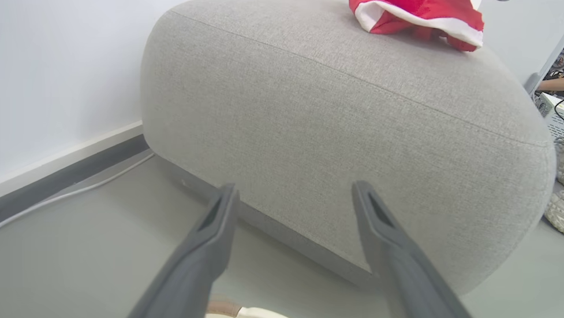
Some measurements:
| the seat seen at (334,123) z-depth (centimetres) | 30.1 |
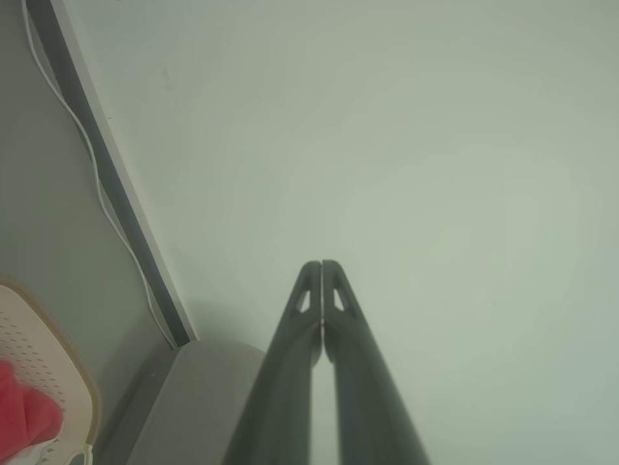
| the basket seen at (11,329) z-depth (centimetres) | 38.4 |
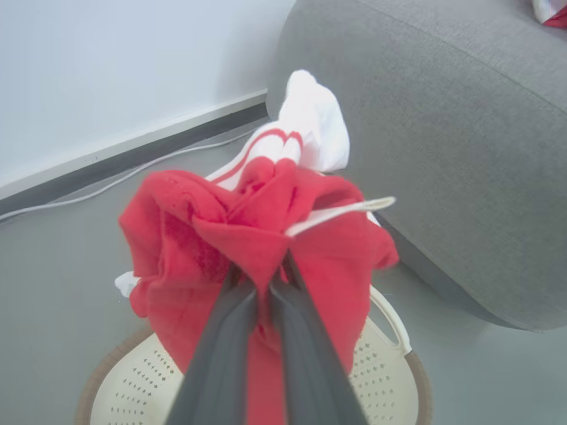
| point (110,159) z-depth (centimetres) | 53.1 |
